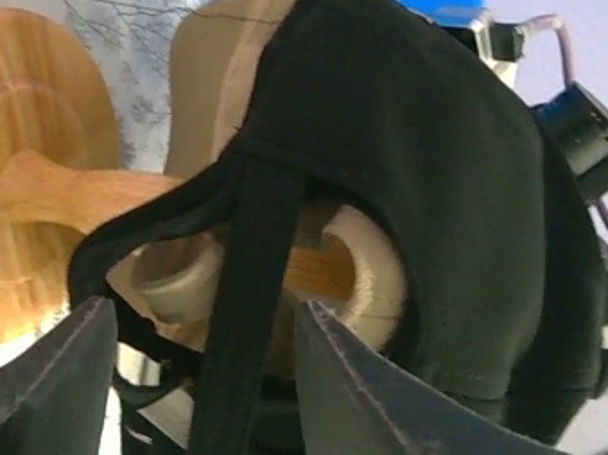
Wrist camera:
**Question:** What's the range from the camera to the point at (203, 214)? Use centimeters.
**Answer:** Roughly 18.2 centimeters from the viewpoint.

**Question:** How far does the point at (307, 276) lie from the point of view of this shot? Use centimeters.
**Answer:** About 19.4 centimeters.

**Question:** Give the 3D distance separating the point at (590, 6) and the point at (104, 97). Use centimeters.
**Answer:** Roughly 69.8 centimeters.

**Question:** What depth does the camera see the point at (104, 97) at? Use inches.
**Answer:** 13.8 inches from the camera.

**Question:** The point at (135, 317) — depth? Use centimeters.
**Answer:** Close to 20.8 centimeters.

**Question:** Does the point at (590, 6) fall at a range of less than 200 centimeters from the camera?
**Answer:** yes

